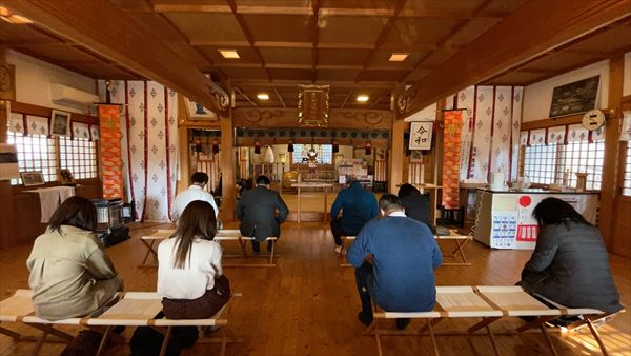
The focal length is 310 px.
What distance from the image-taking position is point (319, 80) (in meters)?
6.32

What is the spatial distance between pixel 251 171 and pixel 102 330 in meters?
12.4

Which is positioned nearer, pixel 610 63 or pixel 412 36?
pixel 412 36

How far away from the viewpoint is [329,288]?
340cm

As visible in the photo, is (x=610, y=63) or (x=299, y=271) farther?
(x=610, y=63)

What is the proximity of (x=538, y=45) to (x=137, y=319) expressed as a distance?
3082 millimetres

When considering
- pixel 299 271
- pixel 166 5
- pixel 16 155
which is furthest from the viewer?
pixel 16 155

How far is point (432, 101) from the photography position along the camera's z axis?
3908 millimetres

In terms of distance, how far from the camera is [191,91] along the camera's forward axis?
373cm

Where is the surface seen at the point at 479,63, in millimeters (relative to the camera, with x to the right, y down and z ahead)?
(1464, -1022, 2758)

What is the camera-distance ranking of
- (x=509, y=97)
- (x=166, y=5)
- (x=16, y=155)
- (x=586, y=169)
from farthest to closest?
(x=509, y=97)
(x=586, y=169)
(x=16, y=155)
(x=166, y=5)

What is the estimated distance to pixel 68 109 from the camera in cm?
574

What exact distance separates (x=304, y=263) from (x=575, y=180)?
5284 millimetres

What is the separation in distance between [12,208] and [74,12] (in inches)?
182

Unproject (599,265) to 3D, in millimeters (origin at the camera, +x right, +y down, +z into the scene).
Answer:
(1917, 592, 2076)

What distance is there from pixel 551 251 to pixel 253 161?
13.8m

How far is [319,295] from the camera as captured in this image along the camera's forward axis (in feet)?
10.6

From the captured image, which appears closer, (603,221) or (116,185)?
(603,221)

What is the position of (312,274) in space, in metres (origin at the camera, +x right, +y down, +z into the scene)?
(-0.03, 1.18, 3.79)

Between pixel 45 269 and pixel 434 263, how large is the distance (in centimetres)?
248

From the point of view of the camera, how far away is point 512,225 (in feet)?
16.3

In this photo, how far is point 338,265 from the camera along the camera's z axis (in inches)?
160

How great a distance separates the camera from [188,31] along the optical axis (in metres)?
3.87
